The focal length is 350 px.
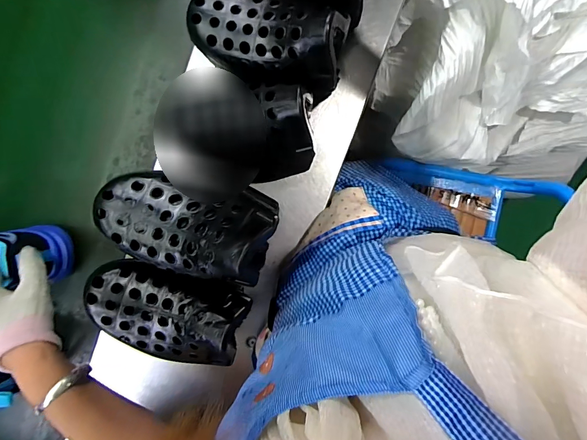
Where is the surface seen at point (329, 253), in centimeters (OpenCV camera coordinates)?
(4.3, 4.0, 41.9)

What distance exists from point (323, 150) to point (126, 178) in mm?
261

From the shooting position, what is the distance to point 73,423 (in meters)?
0.366

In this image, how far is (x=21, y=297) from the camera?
1.204 feet

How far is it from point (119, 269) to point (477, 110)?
1.874 ft

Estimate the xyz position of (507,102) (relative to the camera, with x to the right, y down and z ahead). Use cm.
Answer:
(32.6, -18.0, 53.4)

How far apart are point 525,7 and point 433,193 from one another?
29.3 cm

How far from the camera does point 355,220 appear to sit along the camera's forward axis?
16.55 inches

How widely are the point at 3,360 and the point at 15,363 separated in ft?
0.036

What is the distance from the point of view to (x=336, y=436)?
172 mm

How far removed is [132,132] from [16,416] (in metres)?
0.477

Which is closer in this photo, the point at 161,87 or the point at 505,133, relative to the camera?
the point at 161,87

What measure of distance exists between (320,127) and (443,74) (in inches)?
7.31

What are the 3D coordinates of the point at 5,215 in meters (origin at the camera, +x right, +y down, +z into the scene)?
(-0.499, -0.008, 0.607)

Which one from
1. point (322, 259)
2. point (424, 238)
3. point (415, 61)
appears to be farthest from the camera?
point (415, 61)

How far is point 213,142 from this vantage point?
414mm

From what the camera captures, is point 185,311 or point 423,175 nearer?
point 185,311

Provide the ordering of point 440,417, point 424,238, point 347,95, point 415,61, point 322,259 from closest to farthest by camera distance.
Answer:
point 440,417 < point 424,238 < point 322,259 < point 347,95 < point 415,61

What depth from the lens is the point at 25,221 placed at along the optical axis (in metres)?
0.657

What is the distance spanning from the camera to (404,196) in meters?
0.456

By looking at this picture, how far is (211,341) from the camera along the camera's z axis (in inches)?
11.38

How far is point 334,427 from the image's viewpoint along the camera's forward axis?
175 mm

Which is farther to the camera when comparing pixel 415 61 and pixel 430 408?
pixel 415 61
